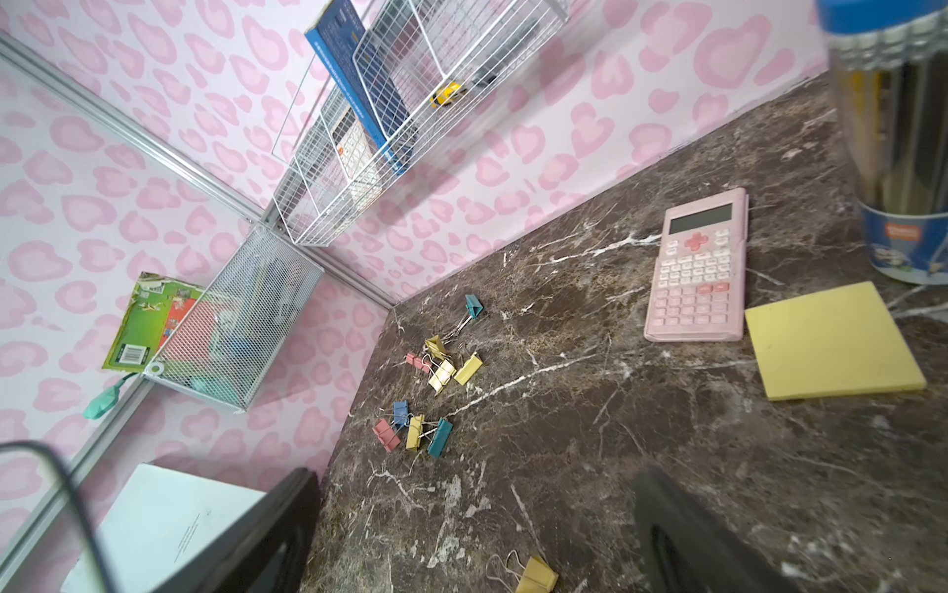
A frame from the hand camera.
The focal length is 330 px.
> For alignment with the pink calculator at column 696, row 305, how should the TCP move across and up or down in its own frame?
right 215 mm, down 61 mm
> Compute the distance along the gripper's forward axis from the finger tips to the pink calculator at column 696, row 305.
about 222 mm
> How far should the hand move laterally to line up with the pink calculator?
right 215 mm
